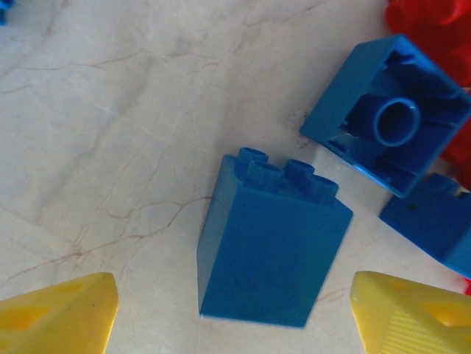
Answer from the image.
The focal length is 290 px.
1. From the wrist cam's point of view, where is the tall blue brick at x=272, y=251 relative to the gripper's aim, horizontally and vertically?
To aim the arm at the tall blue brick at x=272, y=251, jog it 10 mm right and 23 mm up.
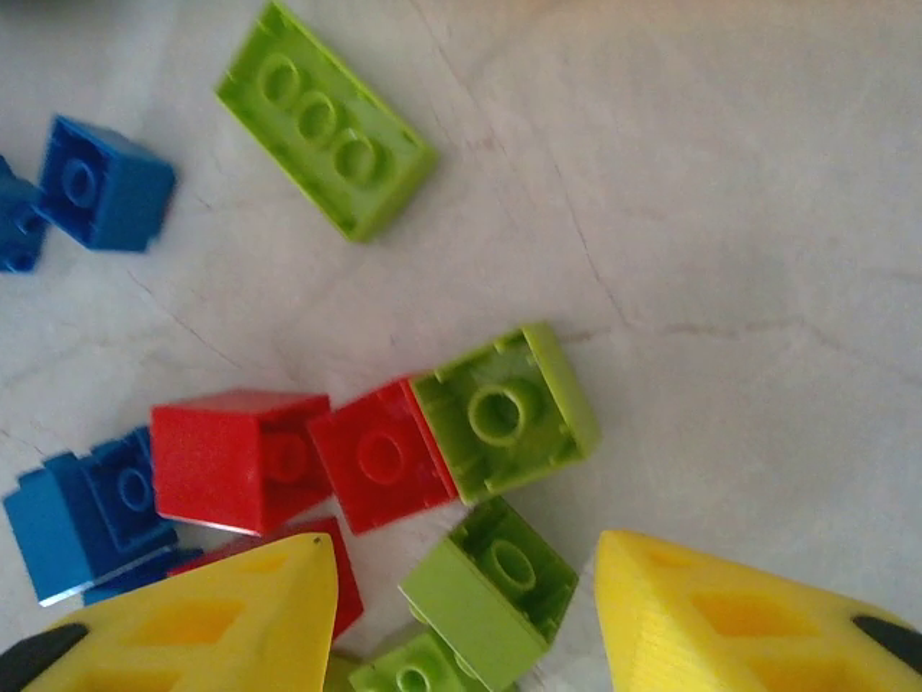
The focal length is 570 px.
2. From the wrist cam's point of view, where is the tilted lime brick at x=490, y=577 relative to the gripper's aim, horizontally and vertically?
To aim the arm at the tilted lime brick at x=490, y=577, jog it 7 mm right and 32 mm down.
